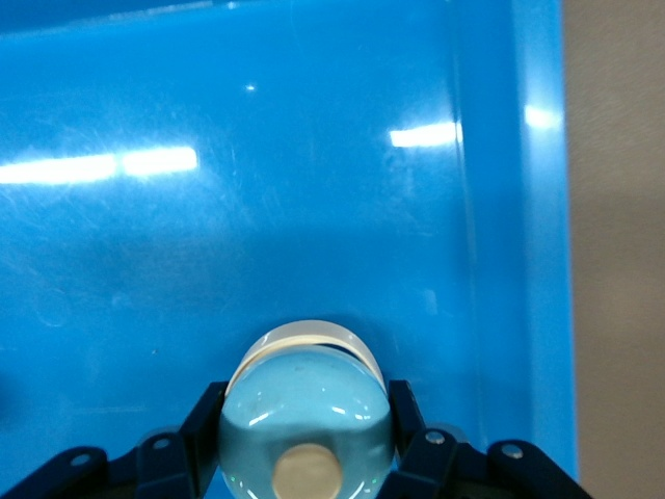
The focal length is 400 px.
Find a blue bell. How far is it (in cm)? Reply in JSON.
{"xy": [308, 411], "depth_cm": 11.6}
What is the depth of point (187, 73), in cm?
15.2
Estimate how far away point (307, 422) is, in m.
0.115
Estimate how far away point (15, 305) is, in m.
0.170
